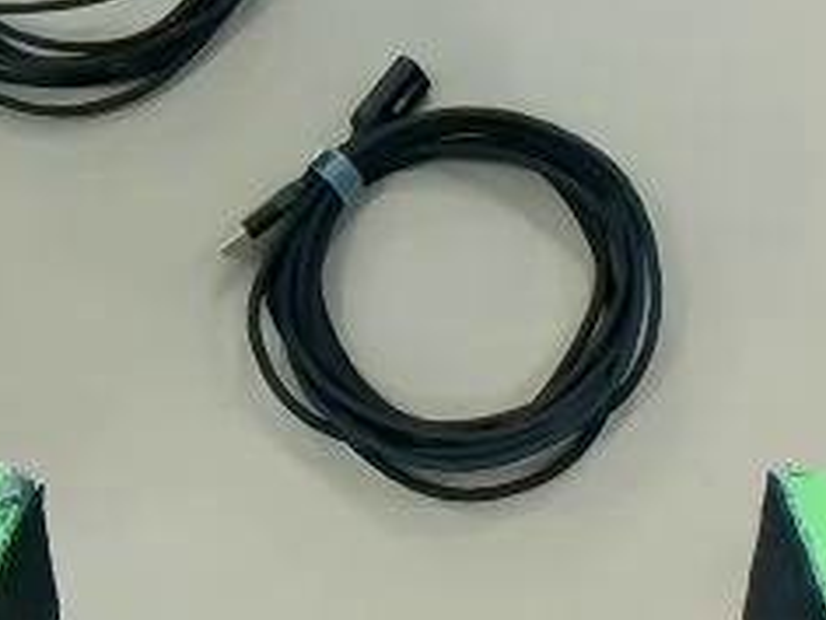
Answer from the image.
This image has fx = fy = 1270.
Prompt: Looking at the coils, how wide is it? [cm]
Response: Close to 13.4 cm.

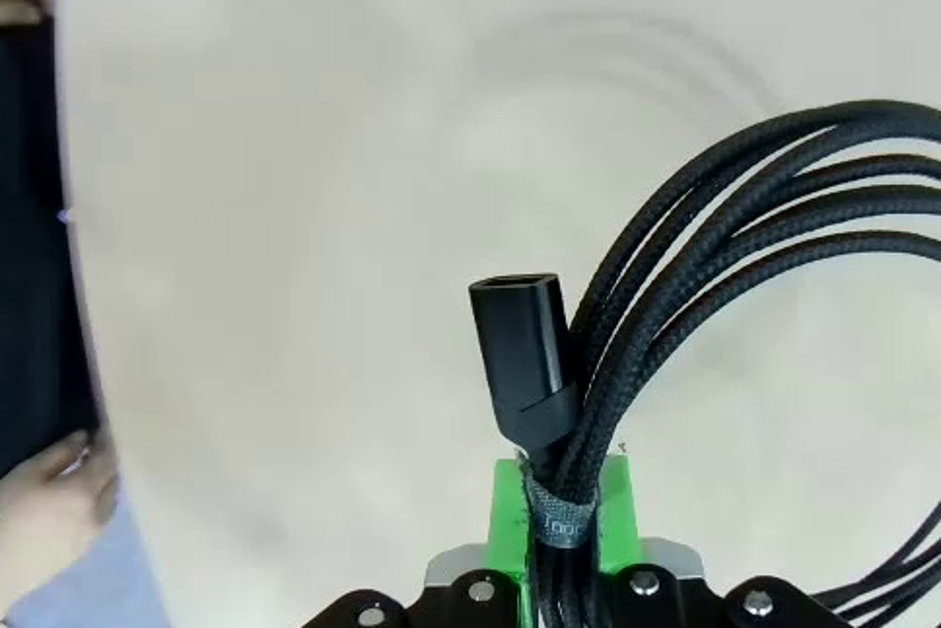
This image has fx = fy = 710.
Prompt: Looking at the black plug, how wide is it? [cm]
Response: Close to 1.6 cm.

